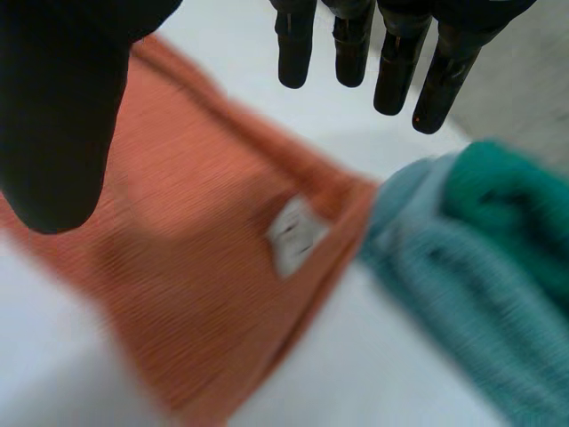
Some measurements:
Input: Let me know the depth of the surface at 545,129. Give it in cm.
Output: Roughly 51.0 centimetres.
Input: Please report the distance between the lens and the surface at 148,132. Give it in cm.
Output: I'd say 25.0 centimetres.
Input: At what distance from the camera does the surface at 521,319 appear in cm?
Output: 19.4 centimetres or so.
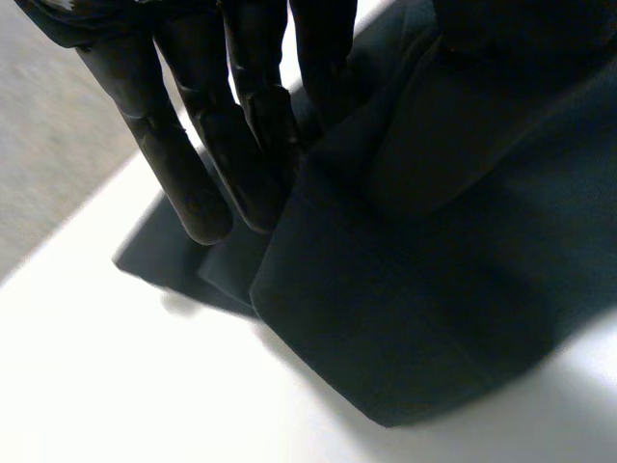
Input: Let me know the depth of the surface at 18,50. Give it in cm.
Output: Roughly 56.0 centimetres.
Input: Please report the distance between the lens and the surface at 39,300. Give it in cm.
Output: I'd say 45.4 centimetres.
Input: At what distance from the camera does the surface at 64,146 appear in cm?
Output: 62.5 centimetres or so.
